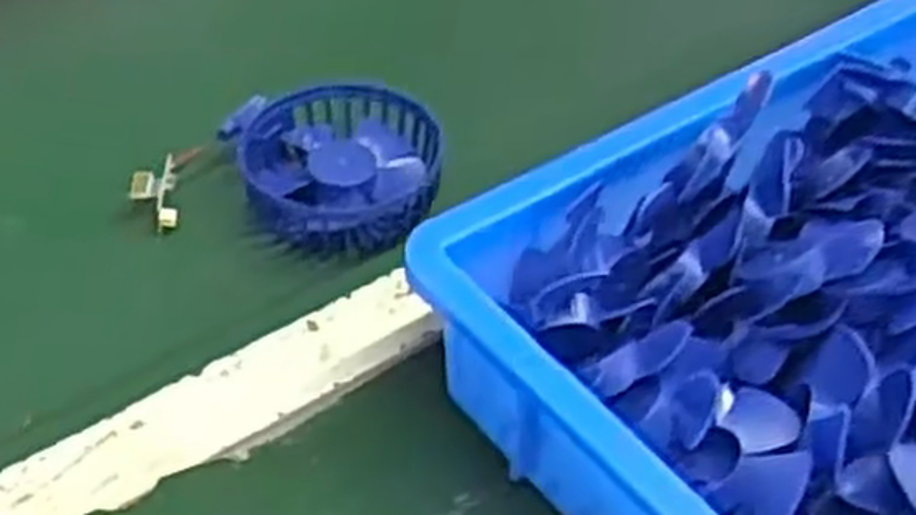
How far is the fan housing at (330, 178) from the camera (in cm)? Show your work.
Endpoints: (217, 137), (442, 137)
Actual size ≈ 10.1 cm
Size in the image = 442 − 217 = 225 px
Focal length ≈ 1250 px
Distance = focal length × actual size / size in the image = 1250 × 10.1 / 225 = 56.1 cm
